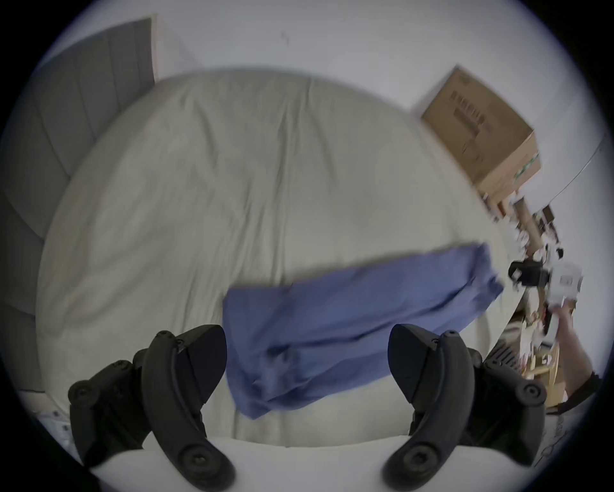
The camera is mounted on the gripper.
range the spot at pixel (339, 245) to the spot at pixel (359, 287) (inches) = 2.7
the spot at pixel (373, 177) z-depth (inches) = 14.5
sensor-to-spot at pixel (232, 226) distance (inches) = 9.3
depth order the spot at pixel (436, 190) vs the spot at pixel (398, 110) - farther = spot at pixel (398, 110)
